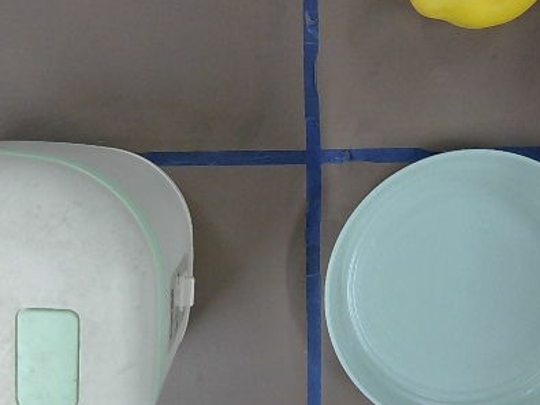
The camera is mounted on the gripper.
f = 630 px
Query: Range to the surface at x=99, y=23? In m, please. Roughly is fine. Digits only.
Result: 0.43
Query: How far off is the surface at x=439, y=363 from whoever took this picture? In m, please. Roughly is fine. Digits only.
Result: 0.45
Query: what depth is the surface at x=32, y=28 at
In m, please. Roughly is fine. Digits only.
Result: 0.44
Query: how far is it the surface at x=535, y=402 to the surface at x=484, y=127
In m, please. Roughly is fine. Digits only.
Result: 0.20
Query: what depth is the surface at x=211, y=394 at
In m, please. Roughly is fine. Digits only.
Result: 0.47
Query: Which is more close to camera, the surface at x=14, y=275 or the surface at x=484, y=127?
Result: surface at x=14, y=275
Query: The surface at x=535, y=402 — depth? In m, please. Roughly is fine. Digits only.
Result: 0.44
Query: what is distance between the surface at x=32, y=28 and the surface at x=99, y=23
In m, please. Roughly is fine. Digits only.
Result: 0.05
